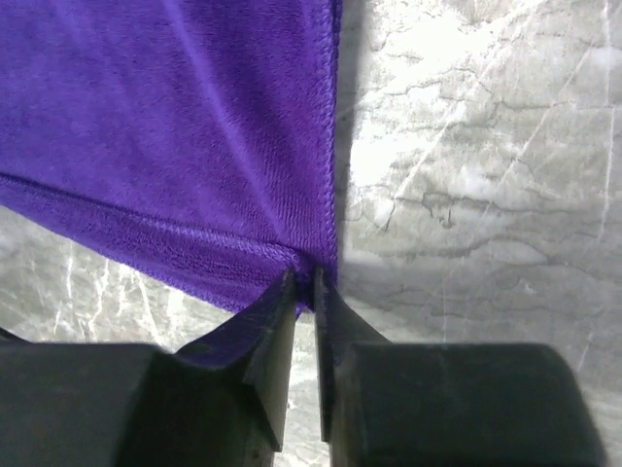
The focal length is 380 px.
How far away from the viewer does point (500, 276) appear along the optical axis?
0.122 metres

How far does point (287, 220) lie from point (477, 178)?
0.229ft

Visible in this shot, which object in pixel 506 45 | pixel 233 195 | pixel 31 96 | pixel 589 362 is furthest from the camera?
pixel 31 96

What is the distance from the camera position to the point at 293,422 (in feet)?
0.674

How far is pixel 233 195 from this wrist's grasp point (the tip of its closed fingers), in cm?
4.5

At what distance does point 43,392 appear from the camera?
1.24 inches

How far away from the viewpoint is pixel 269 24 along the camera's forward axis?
0.396 feet

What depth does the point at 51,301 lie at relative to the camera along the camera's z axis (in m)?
0.276

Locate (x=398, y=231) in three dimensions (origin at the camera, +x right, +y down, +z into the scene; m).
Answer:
(0.028, 0.000, 0.131)

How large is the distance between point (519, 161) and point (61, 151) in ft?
0.692

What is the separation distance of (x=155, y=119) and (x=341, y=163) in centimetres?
8.5

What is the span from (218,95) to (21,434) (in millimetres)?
128

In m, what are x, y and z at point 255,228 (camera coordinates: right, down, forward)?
(-0.026, -0.001, 0.158)

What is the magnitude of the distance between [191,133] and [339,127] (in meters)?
0.065

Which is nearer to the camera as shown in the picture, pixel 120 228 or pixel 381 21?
pixel 381 21

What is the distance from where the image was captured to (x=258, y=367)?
0.082 meters

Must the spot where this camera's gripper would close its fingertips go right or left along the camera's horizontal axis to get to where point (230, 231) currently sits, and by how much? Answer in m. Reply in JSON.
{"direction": "left", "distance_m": 0.033}

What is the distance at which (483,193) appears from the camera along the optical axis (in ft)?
0.374

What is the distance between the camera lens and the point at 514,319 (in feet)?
0.413

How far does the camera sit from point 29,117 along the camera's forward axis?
0.640 feet

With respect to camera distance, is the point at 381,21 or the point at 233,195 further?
the point at 233,195

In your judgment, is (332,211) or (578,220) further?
(332,211)

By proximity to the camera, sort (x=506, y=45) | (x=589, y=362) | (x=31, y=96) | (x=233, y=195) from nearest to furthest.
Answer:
1. (x=506, y=45)
2. (x=589, y=362)
3. (x=233, y=195)
4. (x=31, y=96)

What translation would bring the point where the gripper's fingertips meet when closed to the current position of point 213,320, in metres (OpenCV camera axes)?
(-0.050, 0.028, 0.049)

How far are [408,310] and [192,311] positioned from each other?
118 millimetres

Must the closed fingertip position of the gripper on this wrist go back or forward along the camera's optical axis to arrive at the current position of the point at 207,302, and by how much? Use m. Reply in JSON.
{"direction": "forward", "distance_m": 0.040}

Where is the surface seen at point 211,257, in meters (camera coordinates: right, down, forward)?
(-0.049, 0.012, 0.175)
